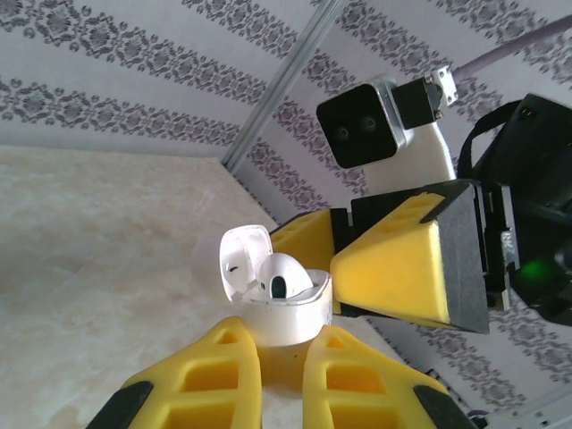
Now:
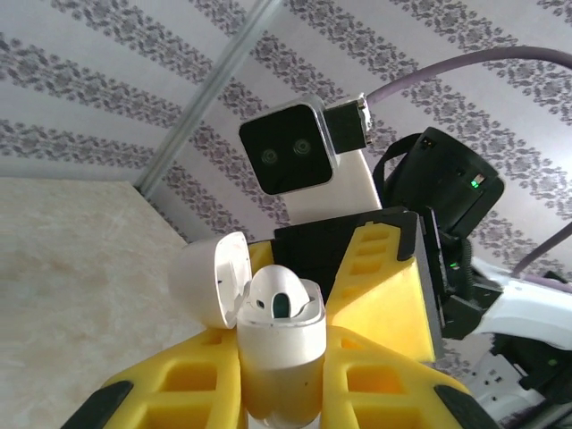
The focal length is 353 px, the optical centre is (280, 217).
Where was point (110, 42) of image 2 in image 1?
[202, 19]
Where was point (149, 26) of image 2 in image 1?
[238, 1]
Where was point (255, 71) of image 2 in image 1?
[341, 40]
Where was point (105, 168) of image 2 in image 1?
[196, 145]
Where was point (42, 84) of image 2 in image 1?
[144, 64]
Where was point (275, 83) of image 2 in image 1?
[362, 51]
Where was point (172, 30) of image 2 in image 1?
[260, 4]
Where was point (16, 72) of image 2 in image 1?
[123, 54]
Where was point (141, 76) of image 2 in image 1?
[229, 52]
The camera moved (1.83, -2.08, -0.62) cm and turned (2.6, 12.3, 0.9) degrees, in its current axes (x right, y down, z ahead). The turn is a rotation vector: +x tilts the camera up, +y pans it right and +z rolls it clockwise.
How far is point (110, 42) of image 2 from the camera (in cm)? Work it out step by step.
Same point in image 1: (202, 19)
Lens distortion: small
With the camera's turn undone = (202, 19) rotated by (-2.6, -12.3, -0.9) degrees = (117, 28)
Disparity in y = 28 − 42 = -14 px
Pixels from centre = 28 − 217 = -189 px
Depth = (focal length × move down − pixels from centre × move ahead) / disparity = (353 × (-2.08) − (-189) × (-0.62)) / (-14) = (-734.24 − 117.18) / (-14) = -851.42 / (-14) = 60.8 cm
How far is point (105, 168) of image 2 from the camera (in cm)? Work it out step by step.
Same point in image 1: (196, 145)
Lens distortion: small
With the camera's turn undone = (196, 145) rotated by (-2.6, -12.3, -0.9) degrees = (110, 159)
Disparity in y = 159 − 168 = -9 px, too small to triangulate
Estimated depth ≈ 82.6 cm
